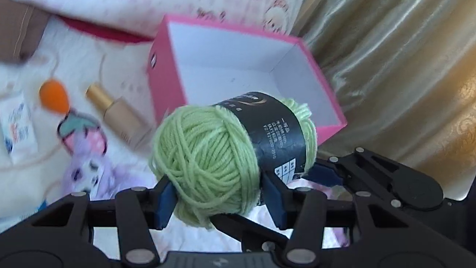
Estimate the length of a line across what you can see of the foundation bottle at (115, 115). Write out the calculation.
Actual size ~ 4.3 cm
Opposite edges: (106, 125), (128, 103)
Apparent size = sqrt((128 - 106)**2 + (125 - 103)**2) = 31 px
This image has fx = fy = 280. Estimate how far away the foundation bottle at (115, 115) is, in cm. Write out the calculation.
Depth = focal length * actual size / apparent size = 280 * 4.3 / 31 = 38.8 cm
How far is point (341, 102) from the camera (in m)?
0.763
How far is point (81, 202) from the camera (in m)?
0.085
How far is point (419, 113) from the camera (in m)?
0.565
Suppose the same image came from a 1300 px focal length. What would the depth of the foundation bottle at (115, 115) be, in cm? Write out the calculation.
Depth = focal length * actual size / apparent size = 1300 * 4.3 / 31 = 180.3 cm
